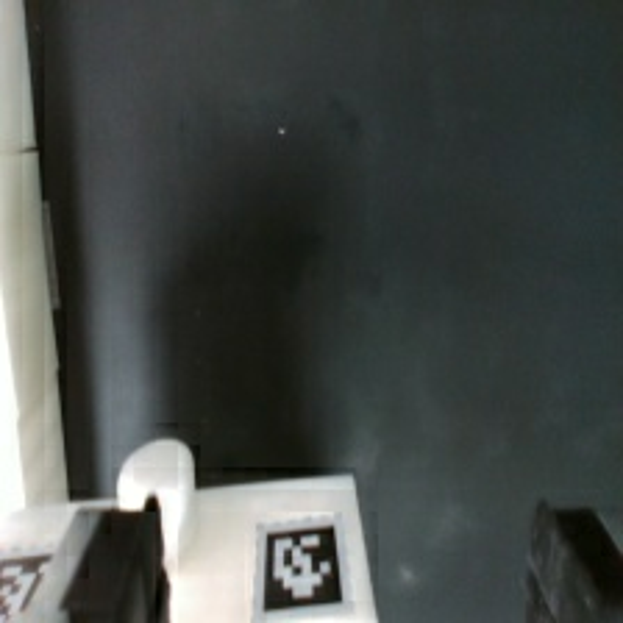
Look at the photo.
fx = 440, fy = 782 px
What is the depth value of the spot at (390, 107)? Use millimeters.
177 millimeters
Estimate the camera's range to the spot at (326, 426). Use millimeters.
197 millimeters
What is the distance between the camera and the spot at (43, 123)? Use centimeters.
16.9 centimeters
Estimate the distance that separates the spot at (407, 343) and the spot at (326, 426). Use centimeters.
4.1 centimeters
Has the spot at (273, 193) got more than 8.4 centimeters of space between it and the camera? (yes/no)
yes
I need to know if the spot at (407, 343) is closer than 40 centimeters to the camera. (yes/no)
yes
